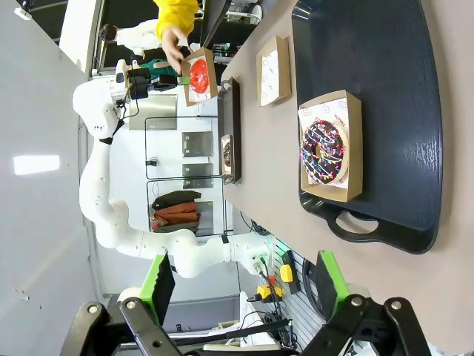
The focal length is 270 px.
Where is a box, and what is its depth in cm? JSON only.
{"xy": [274, 52], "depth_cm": 54.1}
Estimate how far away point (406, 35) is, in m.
0.23
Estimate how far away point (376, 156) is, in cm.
31.2
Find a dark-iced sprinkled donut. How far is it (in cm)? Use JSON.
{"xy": [323, 147], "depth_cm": 36.3}
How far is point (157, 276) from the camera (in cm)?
11.8
